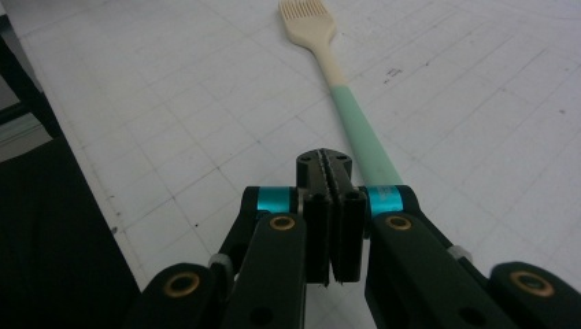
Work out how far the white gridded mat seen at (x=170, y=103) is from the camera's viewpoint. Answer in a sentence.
The depth is 16.7 cm.

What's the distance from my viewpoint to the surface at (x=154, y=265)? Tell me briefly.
About 11.6 cm.

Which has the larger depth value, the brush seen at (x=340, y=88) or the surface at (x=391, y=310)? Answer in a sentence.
I'd go with the brush seen at (x=340, y=88).

